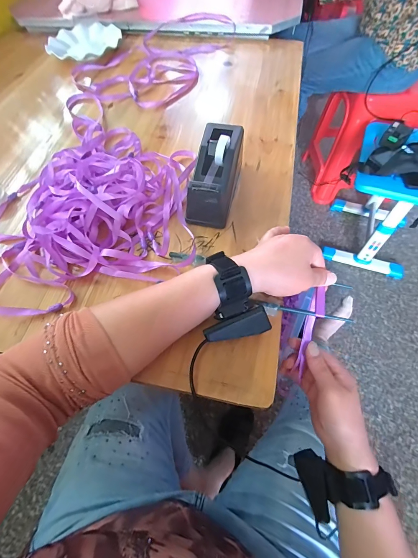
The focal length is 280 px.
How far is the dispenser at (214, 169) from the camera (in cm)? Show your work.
Edges: (228, 124), (202, 226)
Real span: about 15.6 cm
Span in pixels = sqrt((228 - 202)^2 + (226 - 124)^2) = 105 px
Depth = focal length * real span / span in pixels = 280 * 15.6 / 105 = 41.6 cm
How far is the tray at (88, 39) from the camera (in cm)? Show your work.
Edges: (45, 48), (121, 35)
Real span: about 20.1 cm
Span in pixels = sqrt((121 - 45)^2 + (48 - 35)^2) = 77 px
Depth = focal length * real span / span in pixels = 280 * 20.1 / 77 = 73.1 cm
